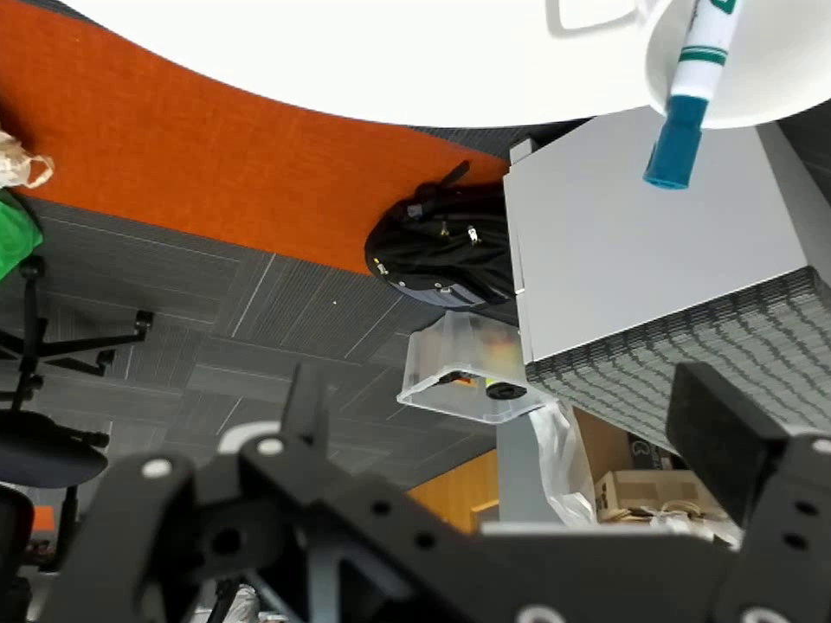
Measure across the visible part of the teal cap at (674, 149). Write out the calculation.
Physical size ≈ 3.6 cm
Edges: (664, 187), (689, 96)
Apparent size = √((689 - 664)² + (187 - 96)²) = 94 px
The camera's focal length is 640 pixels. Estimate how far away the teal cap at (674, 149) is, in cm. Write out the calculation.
Depth = focal length × physical size / apparent size = 640 × 3.6 / 94 = 24.5 cm
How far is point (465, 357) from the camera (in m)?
2.040
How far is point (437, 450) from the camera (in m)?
3.671
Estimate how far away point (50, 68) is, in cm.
129.1
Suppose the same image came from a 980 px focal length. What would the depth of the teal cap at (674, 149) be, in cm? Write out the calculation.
Depth = focal length × physical size / apparent size = 980 × 3.6 / 94 = 37.5 cm
